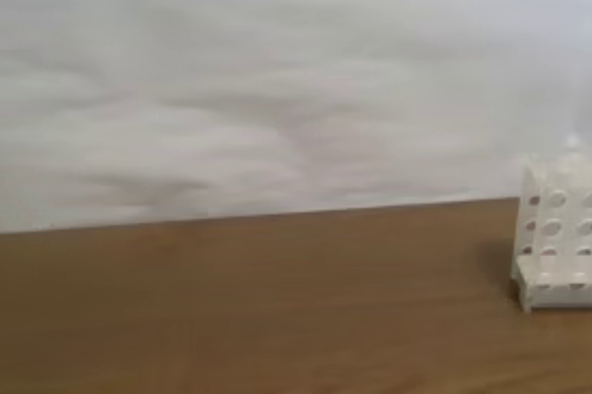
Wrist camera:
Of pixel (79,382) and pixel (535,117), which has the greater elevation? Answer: Pixel (535,117) is higher.
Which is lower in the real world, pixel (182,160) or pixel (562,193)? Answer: It's pixel (182,160).
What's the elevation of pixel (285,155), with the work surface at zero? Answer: Its height is 5.4 cm.
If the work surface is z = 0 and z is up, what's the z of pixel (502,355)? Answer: It's 0.0 cm up.
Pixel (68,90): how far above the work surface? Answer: Its height is 12.4 cm.
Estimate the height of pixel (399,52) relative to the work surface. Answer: It's 13.5 cm up.
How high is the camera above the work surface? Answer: The camera is at 25.4 cm.
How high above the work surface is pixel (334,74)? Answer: It's 12.1 cm up.
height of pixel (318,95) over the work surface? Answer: It's 10.4 cm up.
